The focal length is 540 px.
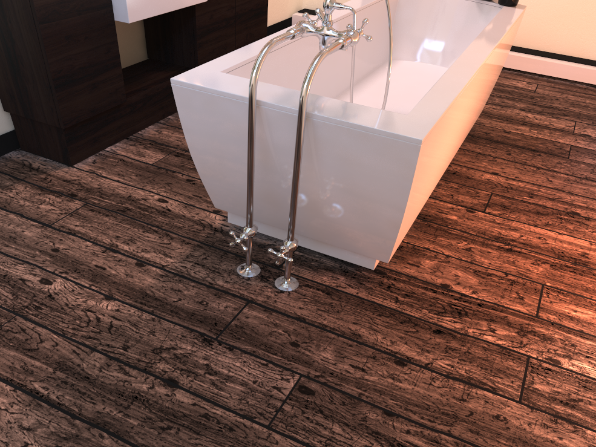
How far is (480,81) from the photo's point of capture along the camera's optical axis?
220 cm

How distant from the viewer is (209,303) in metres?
1.81

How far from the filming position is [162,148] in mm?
2743

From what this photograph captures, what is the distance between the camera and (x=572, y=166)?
2893mm

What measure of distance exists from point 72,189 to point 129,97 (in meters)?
0.63

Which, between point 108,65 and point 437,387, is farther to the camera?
point 108,65

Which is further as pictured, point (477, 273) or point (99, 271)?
point (477, 273)

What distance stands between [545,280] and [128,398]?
155cm

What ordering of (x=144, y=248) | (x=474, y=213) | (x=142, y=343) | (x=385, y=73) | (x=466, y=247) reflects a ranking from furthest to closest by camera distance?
(x=385, y=73)
(x=474, y=213)
(x=466, y=247)
(x=144, y=248)
(x=142, y=343)

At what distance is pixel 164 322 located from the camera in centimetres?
173

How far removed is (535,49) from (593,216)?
2347mm

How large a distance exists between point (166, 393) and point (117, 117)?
5.42 ft

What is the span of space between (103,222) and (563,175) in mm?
2263

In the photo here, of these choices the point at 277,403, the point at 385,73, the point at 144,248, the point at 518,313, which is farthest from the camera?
the point at 385,73

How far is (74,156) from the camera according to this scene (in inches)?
99.3

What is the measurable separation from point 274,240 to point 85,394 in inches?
36.2

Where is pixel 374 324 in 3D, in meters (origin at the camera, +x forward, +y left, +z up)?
(1.79, -0.26, -0.34)

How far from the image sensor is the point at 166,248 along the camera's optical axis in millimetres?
2046

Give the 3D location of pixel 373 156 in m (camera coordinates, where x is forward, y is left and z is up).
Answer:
(1.52, -0.21, 0.19)

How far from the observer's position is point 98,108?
2530mm

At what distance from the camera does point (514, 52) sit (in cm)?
423

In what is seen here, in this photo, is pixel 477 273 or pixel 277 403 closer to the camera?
pixel 277 403

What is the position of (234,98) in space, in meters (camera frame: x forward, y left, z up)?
(1.61, 0.19, 0.37)
